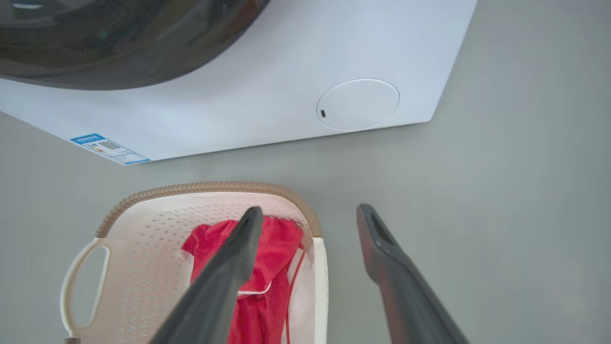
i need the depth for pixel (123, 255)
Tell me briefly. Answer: Around 31.6 cm.
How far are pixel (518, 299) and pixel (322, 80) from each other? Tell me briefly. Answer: They're about 35.2 cm apart.
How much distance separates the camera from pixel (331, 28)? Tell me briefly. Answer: It's roughly 21.0 cm from the lens.
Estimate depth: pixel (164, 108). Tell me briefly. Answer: I'd say 31.6 cm.
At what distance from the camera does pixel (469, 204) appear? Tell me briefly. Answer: Roughly 32.4 cm.
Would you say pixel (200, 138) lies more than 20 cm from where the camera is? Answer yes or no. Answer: yes
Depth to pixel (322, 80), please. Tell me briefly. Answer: I'd estimate 27.3 cm.
